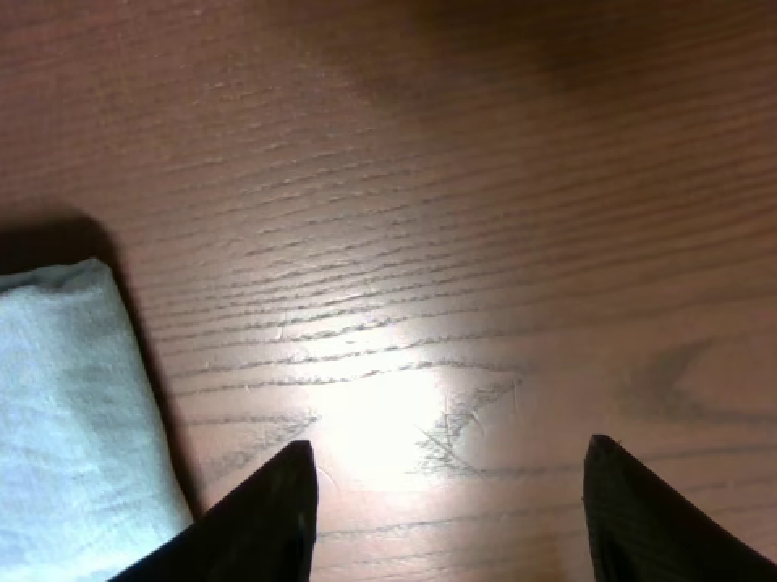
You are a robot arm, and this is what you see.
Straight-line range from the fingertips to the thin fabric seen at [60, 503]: 174 millimeters.
